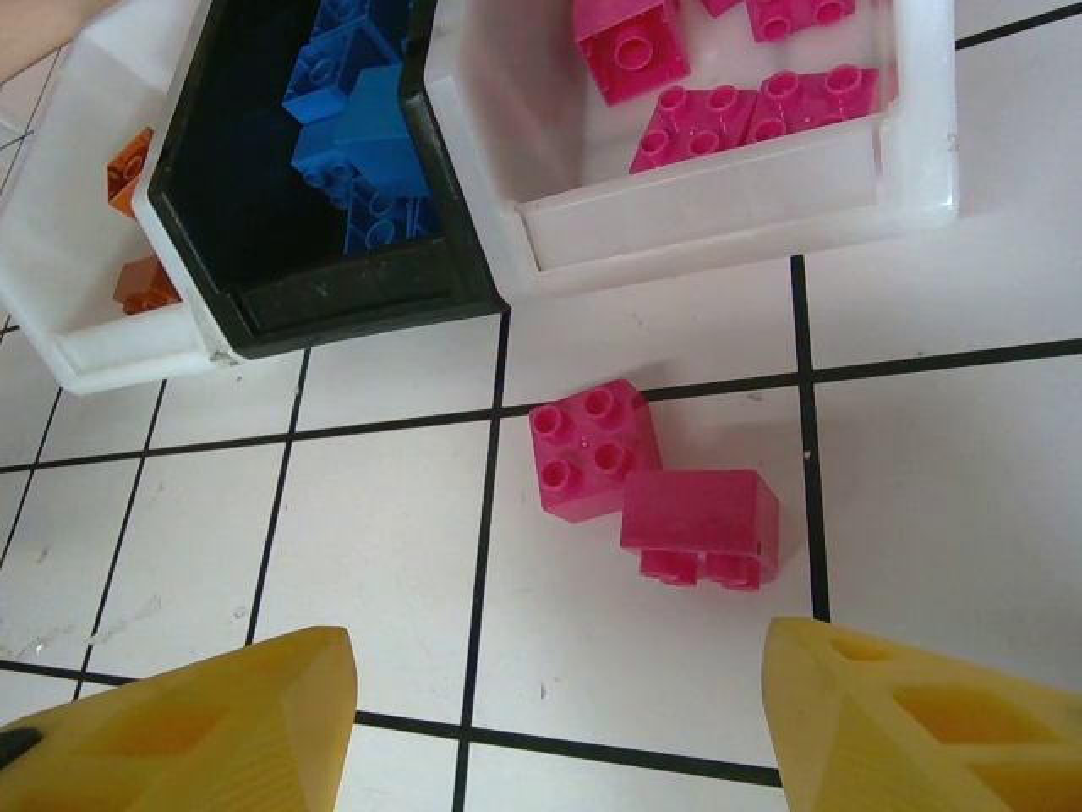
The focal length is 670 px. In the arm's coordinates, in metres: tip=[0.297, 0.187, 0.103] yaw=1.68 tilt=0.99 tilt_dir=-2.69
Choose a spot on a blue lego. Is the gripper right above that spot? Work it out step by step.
Blue lego: at (369, 136)
Going straight down, the gripper lands at: (726, 688)
Offset right in the picture ≈ -0.079 m
Offset up in the picture ≈ 0.169 m
Picture right, in the arm's axes = (cos(yaw), sin(yaw)) = (cos(1.68), sin(1.68)) = (-0.109, 0.994)
Picture up, in the arm's axes = (-sin(yaw), cos(yaw)) = (-0.994, -0.109)
Move = offset right × picture right + offset up × picture up = -0.079 × (-0.109, 0.994) + 0.169 × (-0.994, -0.109) = (-0.159, -0.097) m
New position = tip + move = (0.297, 0.187) + (-0.159, -0.097) = (0.138, 0.090) m
Distance to move = √((-0.159)² + (-0.097)²) = 0.186 m
Lined up (within 0.02 m)? 0.186 ≥ 0.02, so no
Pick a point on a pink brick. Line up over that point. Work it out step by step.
Pink brick: at (629, 41)
Going straight down, the gripper lands at: (726, 688)
Offset right in the picture ≈ 0.003 m
Offset up in the picture ≈ 0.201 m
Picture right, in the arm's axes = (cos(yaw), sin(yaw)) = (cos(1.68), sin(1.68)) = (-0.109, 0.994)
Picture up, in the arm's axes = (-sin(yaw), cos(yaw)) = (-0.994, -0.109)
Move = offset right × picture right + offset up × picture up = 0.003 × (-0.109, 0.994) + 0.201 × (-0.994, -0.109) = (-0.200, -0.019) m
New position = tip + move = (0.297, 0.187) + (-0.200, -0.019) = (0.097, 0.168) m
Distance to move = √((-0.200)² + (-0.019)²) = 0.201 m
Lined up before the move (within 0.02 m)? 0.201 ≥ 0.02, so no
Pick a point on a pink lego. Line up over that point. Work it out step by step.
Pink lego: at (595, 438)
Going straight down, the gripper lands at: (726, 688)
Offset right in the picture ≈ -0.022 m
Offset up in the picture ≈ 0.064 m
Picture right, in the arm's axes = (cos(yaw), sin(yaw)) = (cos(1.68), sin(1.68)) = (-0.109, 0.994)
Picture up, in the arm's axes = (-sin(yaw), cos(yaw)) = (-0.994, -0.109)
Move = offset right × picture right + offset up × picture up = -0.022 × (-0.109, 0.994) + 0.064 × (-0.994, -0.109) = (-0.061, -0.029) m
New position = tip + move = (0.297, 0.187) + (-0.061, -0.029) = (0.236, 0.158) m
Distance to move = √((-0.061)² + (-0.029)²) = 0.068 m
Lined up before the move (within 0.02 m)? 0.068 ≥ 0.02, so no
